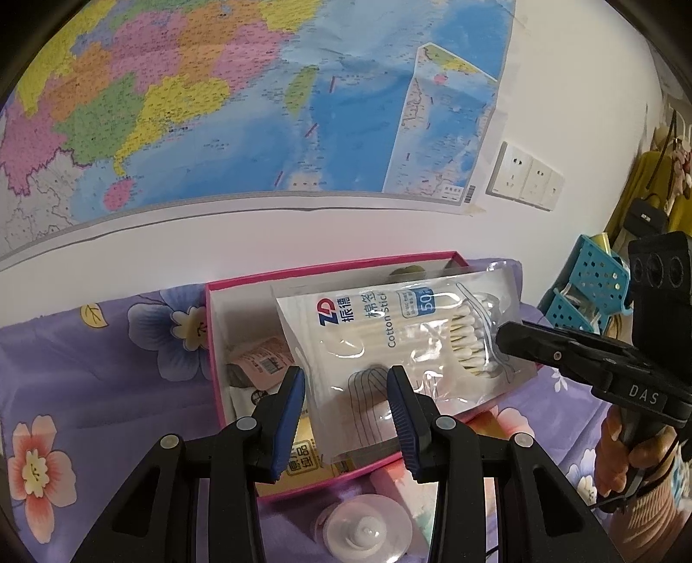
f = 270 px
camera range to the spot at pixel x=401, y=129: 22.8 centimeters
the spot at pixel x=211, y=384 vs the spot at pixel x=515, y=191 nearer: the spot at pixel x=211, y=384
the spot at pixel x=401, y=129 / the spot at pixel x=152, y=189 distance: 24.7 centimeters
the spot at pixel x=495, y=300 depth estimate: 12.5 centimeters
